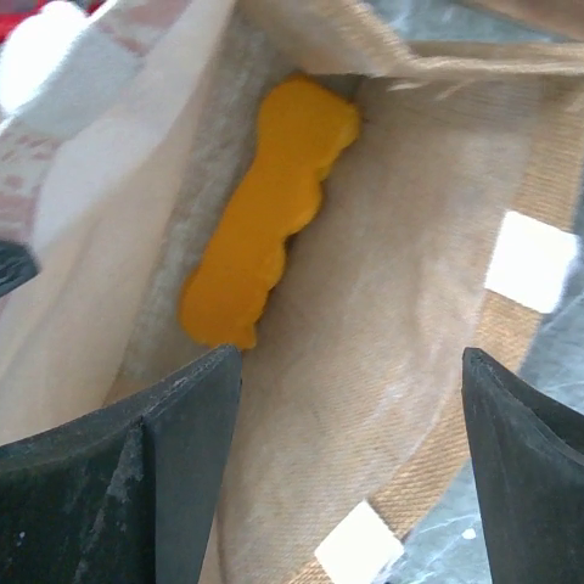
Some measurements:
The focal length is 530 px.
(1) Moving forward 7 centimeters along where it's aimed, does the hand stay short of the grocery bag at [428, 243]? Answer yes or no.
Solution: yes
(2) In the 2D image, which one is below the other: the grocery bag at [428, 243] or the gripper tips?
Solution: the gripper tips
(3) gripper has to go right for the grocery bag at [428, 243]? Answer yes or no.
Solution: yes
